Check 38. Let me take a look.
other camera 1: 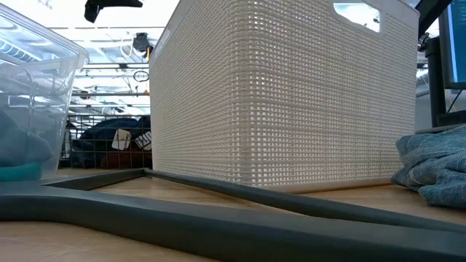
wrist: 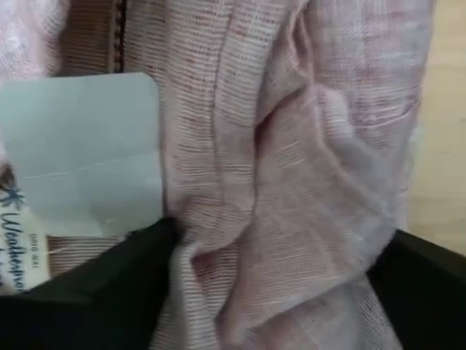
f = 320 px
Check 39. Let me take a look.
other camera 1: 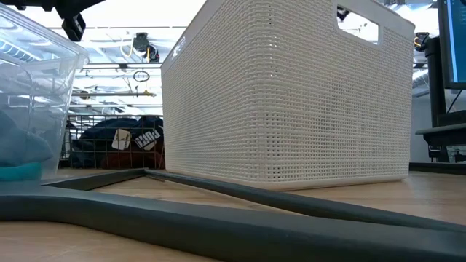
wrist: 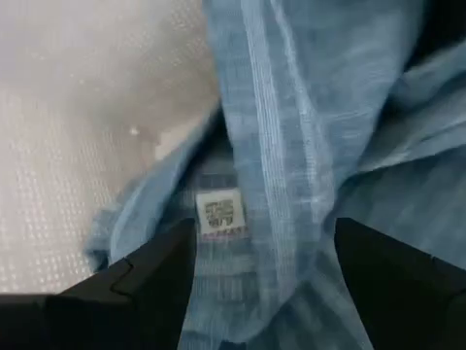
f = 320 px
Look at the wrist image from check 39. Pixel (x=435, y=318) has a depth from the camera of 2.3 inches.
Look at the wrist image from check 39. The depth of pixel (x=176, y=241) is 3.3 inches.
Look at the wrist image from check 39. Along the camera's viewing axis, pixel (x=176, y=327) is 3.2 inches out.
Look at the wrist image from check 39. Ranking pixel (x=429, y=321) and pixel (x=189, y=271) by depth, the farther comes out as pixel (x=189, y=271).
